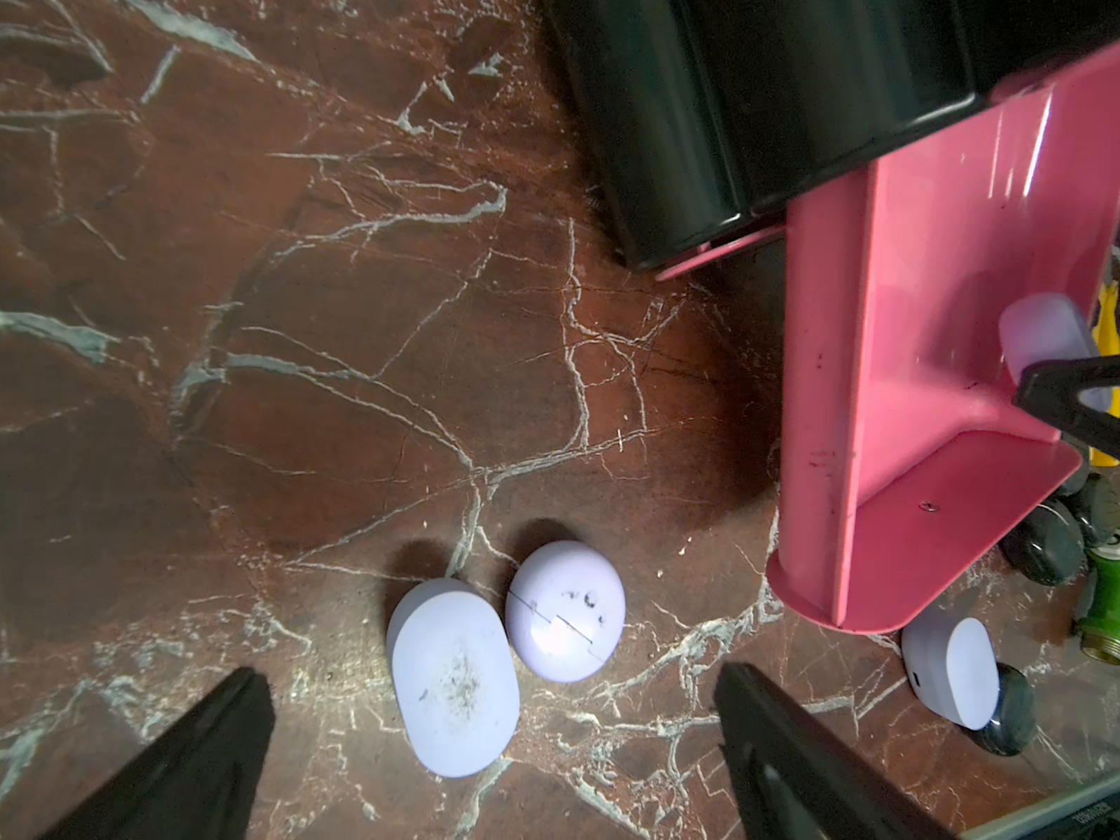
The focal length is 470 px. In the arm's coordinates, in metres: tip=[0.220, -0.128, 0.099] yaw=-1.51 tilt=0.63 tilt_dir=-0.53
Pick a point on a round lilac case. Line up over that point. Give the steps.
Round lilac case: pixel (1043, 330)
Where the gripper would land: (404, 571)
Error right in the picture ≈ 0.223 m
Error up in the picture ≈ 0.085 m
Picture right, in the arm's axes = (cos(yaw), sin(yaw)) = (cos(-1.51), sin(-1.51)) = (0.061, -0.998)
Picture up, in the arm's axes = (-sin(yaw), cos(yaw)) = (0.998, 0.061)
Move = error right · picture right + error up · picture up = 0.223 · (0.061, -0.998) + 0.085 · (0.998, 0.061) = (0.098, -0.217) m
Target = tip + move = (0.220, -0.128) + (0.098, -0.217) = (0.318, -0.345) m
Length of the move = √(0.098² + (-0.217)²) = 0.238 m
Lined up before the move (within 0.02 m)? 0.238 ≥ 0.02, so no
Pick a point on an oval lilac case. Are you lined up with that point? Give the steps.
Oval lilac case: pixel (453, 684)
Where the gripper would land: (404, 571)
Error right in the picture ≈ 0.010 m
Error up in the picture ≈ -0.029 m
Picture right, in the arm's axes = (cos(yaw), sin(yaw)) = (cos(-1.51), sin(-1.51)) = (0.061, -0.998)
Picture up, in the arm's axes = (-sin(yaw), cos(yaw)) = (0.998, 0.061)
Move = error right · picture right + error up · picture up = 0.010 · (0.061, -0.998) + (-0.029) · (0.998, 0.061) = (-0.028, -0.012) m
Target = tip + move = (0.220, -0.128) + (-0.028, -0.012) = (0.192, -0.140) m
Length of the move = √((-0.028)² + (-0.012)²) = 0.030 m
Lined up (within 0.02 m)? 0.030 ≥ 0.02, so no
